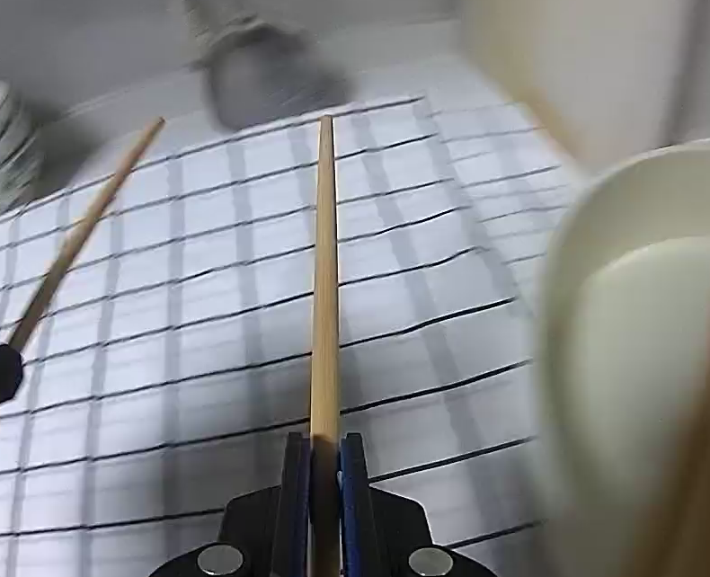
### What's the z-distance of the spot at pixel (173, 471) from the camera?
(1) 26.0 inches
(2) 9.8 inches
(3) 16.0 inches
(2) 9.8 inches

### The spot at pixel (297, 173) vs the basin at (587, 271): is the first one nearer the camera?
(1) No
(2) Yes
(1) No

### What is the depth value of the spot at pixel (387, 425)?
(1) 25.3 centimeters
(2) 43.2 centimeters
(1) 25.3 centimeters

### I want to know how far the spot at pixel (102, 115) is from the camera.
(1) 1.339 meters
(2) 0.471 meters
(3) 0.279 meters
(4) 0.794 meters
(2) 0.471 meters

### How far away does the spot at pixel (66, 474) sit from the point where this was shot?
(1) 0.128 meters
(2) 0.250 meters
(2) 0.250 meters

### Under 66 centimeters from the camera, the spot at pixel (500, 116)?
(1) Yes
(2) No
(1) Yes

